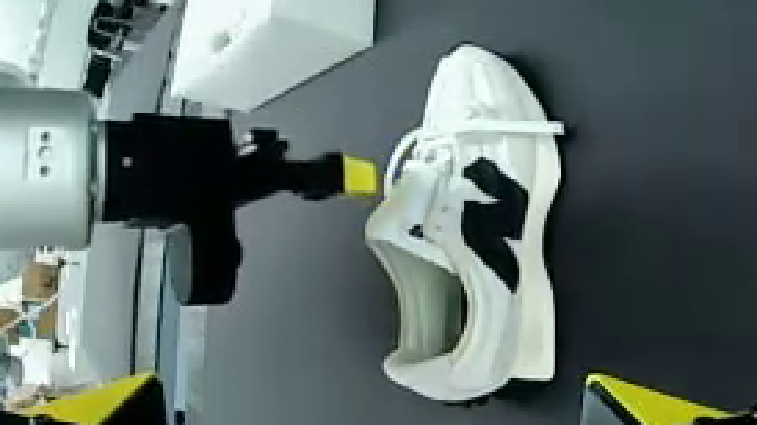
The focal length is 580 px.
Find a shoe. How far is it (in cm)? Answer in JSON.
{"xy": [473, 178], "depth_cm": 42.2}
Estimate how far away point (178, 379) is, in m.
1.24
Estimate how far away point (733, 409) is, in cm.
28.9
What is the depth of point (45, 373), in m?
3.87
